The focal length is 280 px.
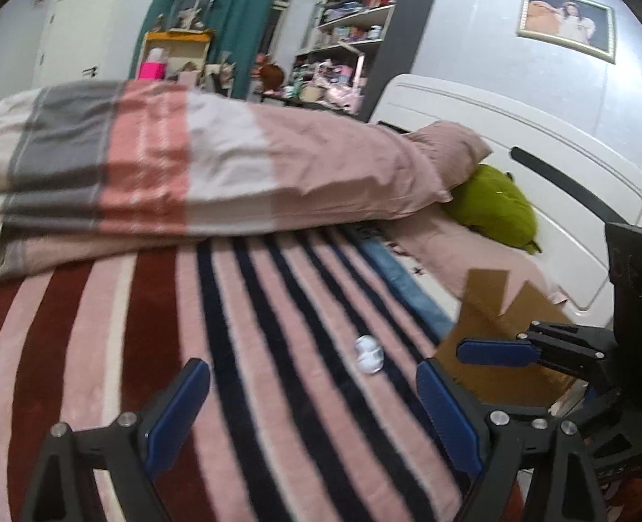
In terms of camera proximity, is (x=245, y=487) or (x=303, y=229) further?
(x=303, y=229)

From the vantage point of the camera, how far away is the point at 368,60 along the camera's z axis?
56.24 inches

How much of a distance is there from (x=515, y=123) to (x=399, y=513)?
1169 mm

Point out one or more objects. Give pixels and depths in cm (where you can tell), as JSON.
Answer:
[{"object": "green plush", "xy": [496, 207], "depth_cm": 68.7}, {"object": "brown cardboard box", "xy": [501, 335]}, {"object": "striped blanket", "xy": [269, 339], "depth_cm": 34.4}, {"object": "white headboard", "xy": [542, 166]}]

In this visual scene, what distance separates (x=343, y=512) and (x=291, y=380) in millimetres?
163

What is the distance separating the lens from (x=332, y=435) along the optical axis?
251mm

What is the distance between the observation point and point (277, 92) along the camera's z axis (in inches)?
77.65

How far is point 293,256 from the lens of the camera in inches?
21.15

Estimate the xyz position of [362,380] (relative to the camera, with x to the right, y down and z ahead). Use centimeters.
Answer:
(5.3, 15.0, 32.8)

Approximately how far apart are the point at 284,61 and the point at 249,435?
3137 millimetres

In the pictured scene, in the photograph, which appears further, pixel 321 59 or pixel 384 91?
pixel 321 59

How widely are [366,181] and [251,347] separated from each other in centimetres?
42.7

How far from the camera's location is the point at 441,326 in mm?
470

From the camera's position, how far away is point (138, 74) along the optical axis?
64.37 inches

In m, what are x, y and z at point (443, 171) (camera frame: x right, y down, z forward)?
(0.320, -0.238, 0.657)

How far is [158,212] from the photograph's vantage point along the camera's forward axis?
1.319 feet

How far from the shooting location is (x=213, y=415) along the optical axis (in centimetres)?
23.1

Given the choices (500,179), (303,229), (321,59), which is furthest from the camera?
(321,59)
